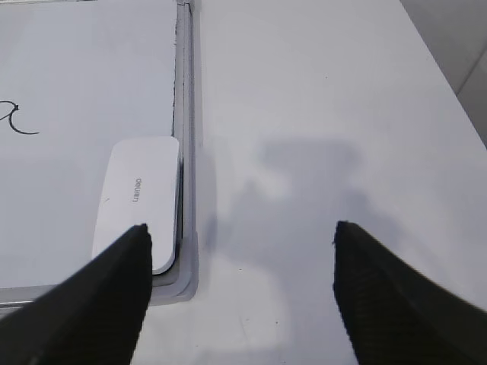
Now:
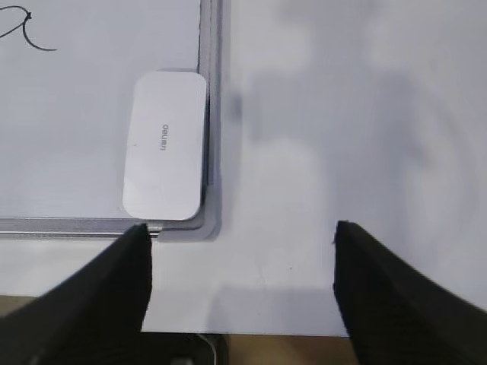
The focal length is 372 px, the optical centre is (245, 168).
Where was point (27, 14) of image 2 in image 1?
[15, 106]
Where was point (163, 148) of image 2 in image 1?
[136, 200]
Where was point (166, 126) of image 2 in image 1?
[139, 180]
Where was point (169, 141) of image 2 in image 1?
[142, 193]
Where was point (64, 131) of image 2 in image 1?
[38, 202]
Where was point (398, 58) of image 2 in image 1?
[355, 119]
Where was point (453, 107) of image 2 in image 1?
[414, 154]
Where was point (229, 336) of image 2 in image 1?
out of view
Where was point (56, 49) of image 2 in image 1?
[39, 132]
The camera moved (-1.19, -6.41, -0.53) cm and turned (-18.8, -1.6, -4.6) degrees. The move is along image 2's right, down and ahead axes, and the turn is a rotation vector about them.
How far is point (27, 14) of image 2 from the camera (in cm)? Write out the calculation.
Same point in image 1: (15, 106)
Lens distortion: small
Corrected for the turn = (15, 106) rotated by (18.8, 1.6, 4.6) degrees = (13, -51)
Shift in y = -51 − 14 = -65 px
Pixels from centre = -51 − 168 = -219 px
Depth = (focal length × move down − pixels from centre × move ahead) ÷ shift = (372 × (-6.41) − (-219) × (-0.53)) ÷ (-65) = (-2384.52 − 116.07) ÷ (-65) = -2500.59 ÷ (-65) = 38.5 cm
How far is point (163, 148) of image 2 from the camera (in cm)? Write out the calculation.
Same point in image 1: (136, 200)
Lens distortion: small
Corrected for the turn = (136, 200) rotated by (18.8, 1.6, 4.6) degrees = (147, 68)
Shift in y = 68 − 148 = -80 px
Pixels from centre = 68 − 168 = -100 px
Depth = (focal length × move down − pixels from centre × move ahead) ÷ shift = (372 × (-6.41) − (-100) × (-0.53)) ÷ (-80) = (-2384.52 − 53) ÷ (-80) = -2437.52 ÷ (-80) = 30.5 cm
